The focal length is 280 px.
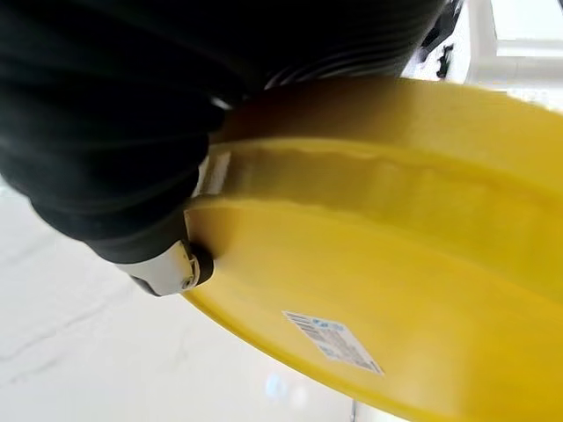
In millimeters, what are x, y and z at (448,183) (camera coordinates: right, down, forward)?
(32, -8, 49)

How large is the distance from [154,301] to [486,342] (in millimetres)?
600

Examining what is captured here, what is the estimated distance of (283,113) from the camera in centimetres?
6.7

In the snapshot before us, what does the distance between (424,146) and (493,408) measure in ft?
0.608

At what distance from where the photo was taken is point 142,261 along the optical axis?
8.4cm

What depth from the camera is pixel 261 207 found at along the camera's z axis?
66 mm

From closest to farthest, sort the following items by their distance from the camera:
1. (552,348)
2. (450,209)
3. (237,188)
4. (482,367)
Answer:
(450,209) → (237,188) → (552,348) → (482,367)

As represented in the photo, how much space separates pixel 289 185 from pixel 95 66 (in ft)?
0.130

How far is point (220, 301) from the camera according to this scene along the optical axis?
179mm

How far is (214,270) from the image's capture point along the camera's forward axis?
139 millimetres

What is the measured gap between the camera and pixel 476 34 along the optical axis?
437mm

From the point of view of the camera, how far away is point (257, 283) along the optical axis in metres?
0.135

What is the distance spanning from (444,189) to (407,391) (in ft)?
0.590

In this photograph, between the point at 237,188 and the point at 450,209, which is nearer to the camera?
the point at 450,209

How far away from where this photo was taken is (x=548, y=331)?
8.2 cm

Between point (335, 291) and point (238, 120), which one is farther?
point (335, 291)

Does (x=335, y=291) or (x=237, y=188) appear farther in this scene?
(x=335, y=291)

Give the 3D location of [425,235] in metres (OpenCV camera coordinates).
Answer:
(0.028, 0.002, 0.049)

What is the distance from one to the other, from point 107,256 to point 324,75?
0.255ft

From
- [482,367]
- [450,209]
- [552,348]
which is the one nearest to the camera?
[450,209]

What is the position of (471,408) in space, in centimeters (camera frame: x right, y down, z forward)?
(12.1, 10.9, 16.4)

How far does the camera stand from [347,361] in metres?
0.177

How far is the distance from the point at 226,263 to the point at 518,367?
0.418ft
